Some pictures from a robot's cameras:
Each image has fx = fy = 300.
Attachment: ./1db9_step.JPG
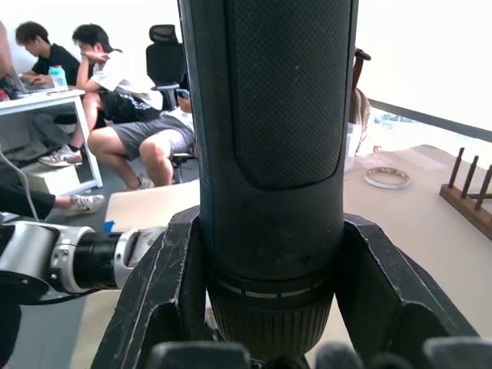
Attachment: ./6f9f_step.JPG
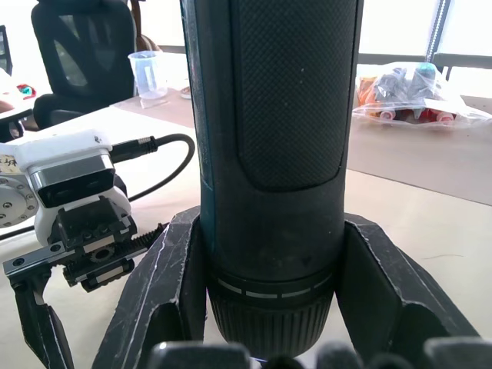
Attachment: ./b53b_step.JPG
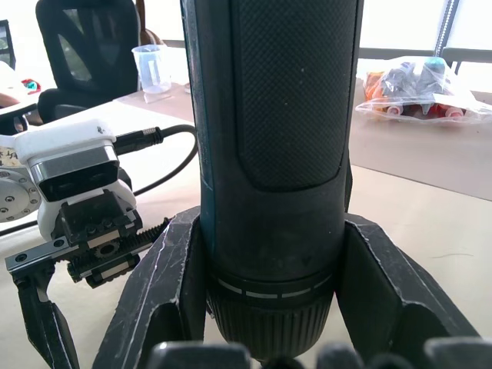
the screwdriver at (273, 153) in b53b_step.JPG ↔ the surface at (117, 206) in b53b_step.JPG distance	154 mm.
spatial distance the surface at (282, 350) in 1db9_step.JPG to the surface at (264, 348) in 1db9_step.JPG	6 mm.
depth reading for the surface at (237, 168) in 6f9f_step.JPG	64 mm.
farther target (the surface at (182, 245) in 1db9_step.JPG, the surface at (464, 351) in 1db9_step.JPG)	The surface at (182, 245) in 1db9_step.JPG.
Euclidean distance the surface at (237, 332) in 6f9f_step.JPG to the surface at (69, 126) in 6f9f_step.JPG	668 mm.
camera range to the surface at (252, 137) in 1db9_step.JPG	61 mm.
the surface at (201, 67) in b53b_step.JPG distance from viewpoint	60 mm.
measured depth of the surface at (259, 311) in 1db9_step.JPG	77 mm.
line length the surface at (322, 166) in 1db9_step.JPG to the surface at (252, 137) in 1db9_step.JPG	17 mm.
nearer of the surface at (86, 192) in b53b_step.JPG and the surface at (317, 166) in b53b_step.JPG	The surface at (317, 166) in b53b_step.JPG.
